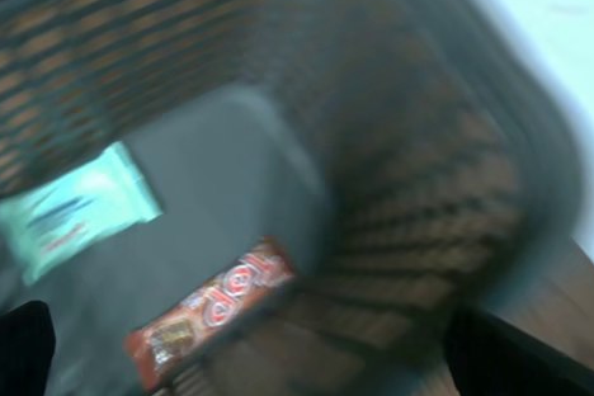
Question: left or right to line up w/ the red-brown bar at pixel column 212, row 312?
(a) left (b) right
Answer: a

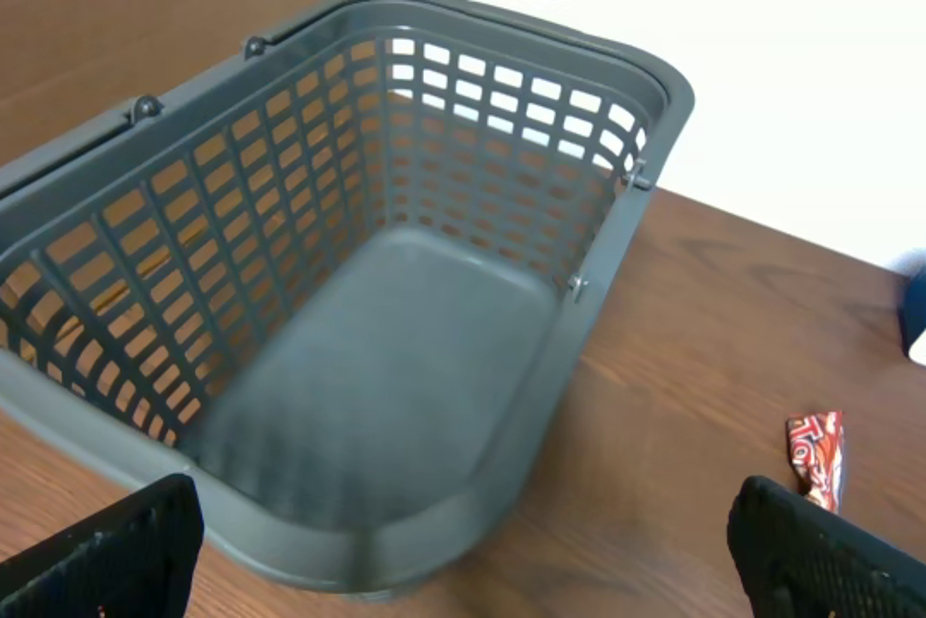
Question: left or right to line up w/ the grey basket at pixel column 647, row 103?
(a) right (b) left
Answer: a

